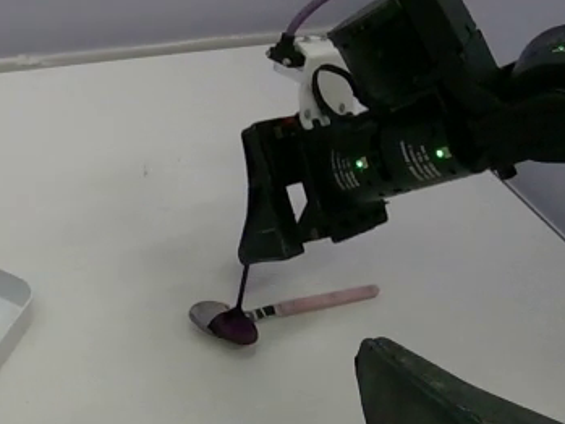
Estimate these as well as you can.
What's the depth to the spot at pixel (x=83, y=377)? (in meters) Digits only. 0.462
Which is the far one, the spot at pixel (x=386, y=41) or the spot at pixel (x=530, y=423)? spot at pixel (x=386, y=41)
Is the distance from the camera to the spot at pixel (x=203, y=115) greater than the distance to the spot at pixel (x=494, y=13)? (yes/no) no
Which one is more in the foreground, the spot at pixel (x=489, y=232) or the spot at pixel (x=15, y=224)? spot at pixel (x=15, y=224)
